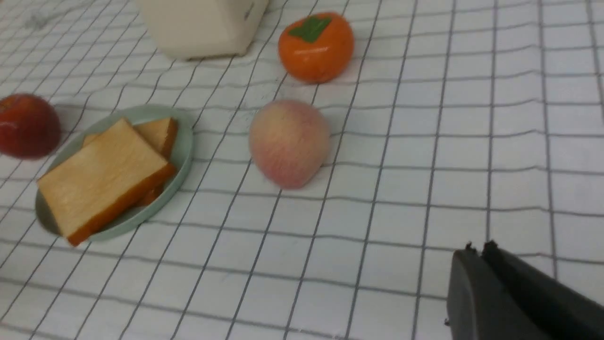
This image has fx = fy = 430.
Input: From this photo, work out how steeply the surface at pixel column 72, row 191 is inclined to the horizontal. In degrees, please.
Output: 1 deg
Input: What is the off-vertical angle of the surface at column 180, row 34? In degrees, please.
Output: 1 deg
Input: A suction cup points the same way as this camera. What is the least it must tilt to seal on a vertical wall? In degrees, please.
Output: 48 deg
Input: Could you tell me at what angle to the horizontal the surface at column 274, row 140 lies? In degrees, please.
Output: 40 deg
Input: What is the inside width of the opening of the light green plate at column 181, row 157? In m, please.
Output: 0.184 m
